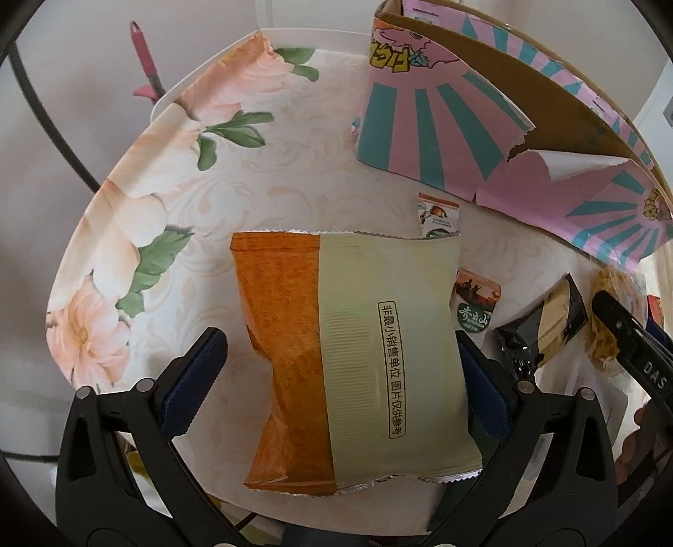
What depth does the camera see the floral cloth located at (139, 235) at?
Roughly 5.4 in
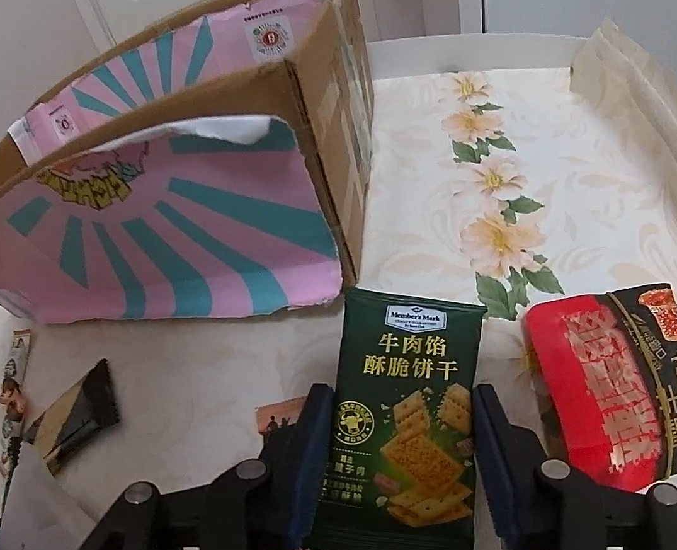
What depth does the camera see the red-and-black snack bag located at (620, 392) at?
Roughly 3.7 in
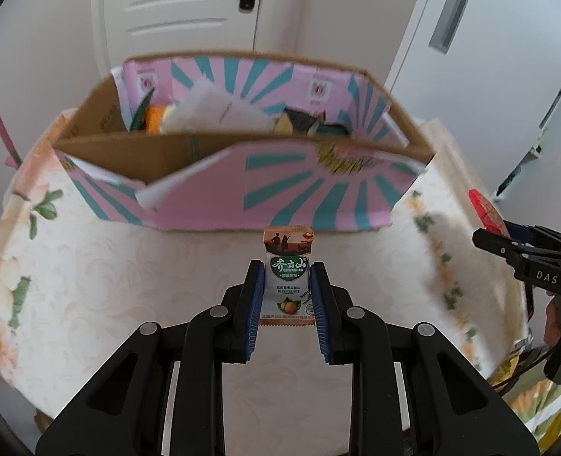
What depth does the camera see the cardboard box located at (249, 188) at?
Roughly 6.7 in
